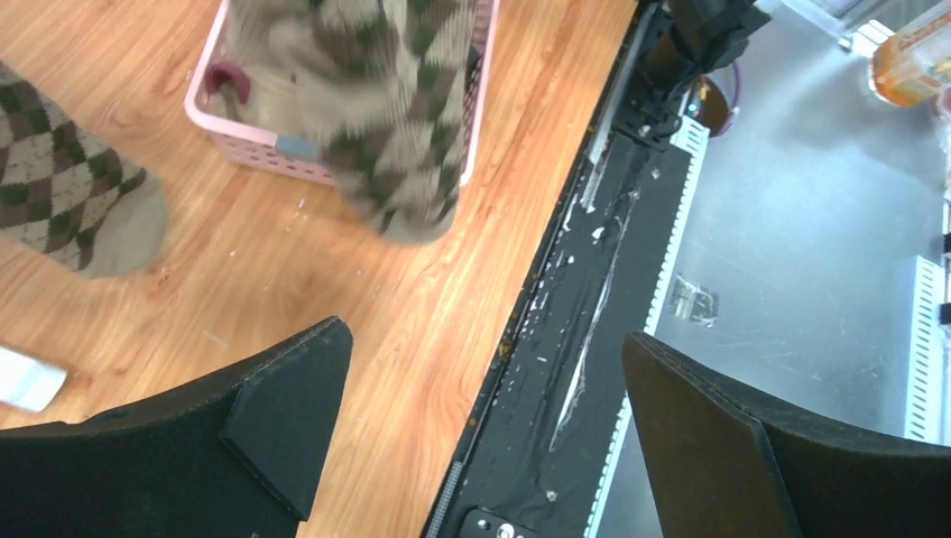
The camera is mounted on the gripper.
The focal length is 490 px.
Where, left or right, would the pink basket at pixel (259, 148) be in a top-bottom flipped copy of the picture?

Left.

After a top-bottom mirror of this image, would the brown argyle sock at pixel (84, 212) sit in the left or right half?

Left.

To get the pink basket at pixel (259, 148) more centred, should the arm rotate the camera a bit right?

No.

